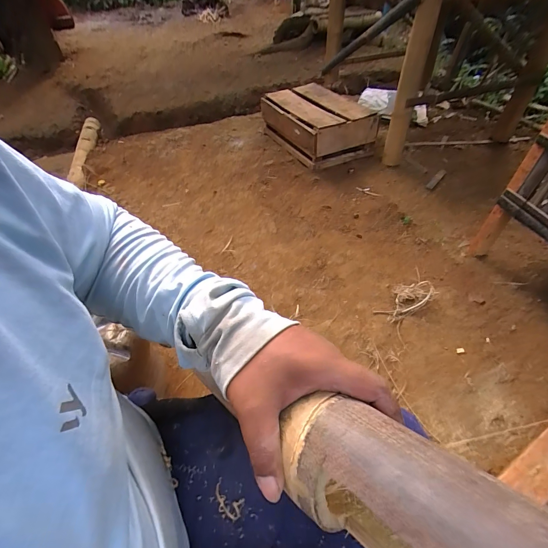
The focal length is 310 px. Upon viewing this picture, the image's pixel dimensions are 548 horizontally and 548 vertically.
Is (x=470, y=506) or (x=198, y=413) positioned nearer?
(x=470, y=506)

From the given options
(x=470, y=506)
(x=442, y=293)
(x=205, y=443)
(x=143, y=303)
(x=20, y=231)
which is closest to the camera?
(x=470, y=506)

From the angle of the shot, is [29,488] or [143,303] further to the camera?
[143,303]

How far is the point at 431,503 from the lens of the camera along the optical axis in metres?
0.14

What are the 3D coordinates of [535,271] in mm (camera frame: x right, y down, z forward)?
(862, -7, 1021)

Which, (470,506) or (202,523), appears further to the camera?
(202,523)

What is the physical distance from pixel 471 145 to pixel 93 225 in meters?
1.88

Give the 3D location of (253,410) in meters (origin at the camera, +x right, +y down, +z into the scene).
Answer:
(-0.013, 0.090, 0.204)

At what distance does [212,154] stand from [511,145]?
1.57 metres

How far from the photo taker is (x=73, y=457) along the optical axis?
16.3 centimetres

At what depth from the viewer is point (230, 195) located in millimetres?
1405

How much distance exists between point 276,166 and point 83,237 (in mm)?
1386

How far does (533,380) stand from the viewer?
30.66 inches

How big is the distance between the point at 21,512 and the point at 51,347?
2.99 inches

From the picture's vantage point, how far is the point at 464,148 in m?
1.59

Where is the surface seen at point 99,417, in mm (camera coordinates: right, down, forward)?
(-108, 89, 192)

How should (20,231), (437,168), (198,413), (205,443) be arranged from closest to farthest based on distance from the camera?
1. (20,231)
2. (205,443)
3. (198,413)
4. (437,168)

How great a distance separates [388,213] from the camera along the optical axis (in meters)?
1.25

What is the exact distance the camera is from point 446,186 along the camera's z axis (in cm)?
134.6

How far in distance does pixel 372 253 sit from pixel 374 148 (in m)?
0.79

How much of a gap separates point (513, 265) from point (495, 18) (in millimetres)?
1386

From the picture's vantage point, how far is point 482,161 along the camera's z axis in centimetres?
145.7

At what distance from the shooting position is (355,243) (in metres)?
1.14
